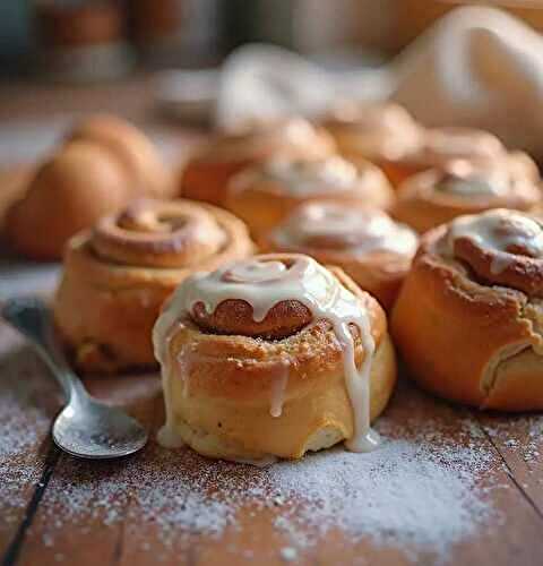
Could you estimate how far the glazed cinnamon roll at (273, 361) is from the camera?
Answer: 0.447 m
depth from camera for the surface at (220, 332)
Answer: 0.461 m
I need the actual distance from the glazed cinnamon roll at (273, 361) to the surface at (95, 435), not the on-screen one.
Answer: 0.072 m
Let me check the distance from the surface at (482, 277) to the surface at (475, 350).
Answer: 0.026 m
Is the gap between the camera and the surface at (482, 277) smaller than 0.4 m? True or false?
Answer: false
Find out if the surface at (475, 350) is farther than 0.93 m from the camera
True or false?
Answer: false
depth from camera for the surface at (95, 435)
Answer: 0.470 m
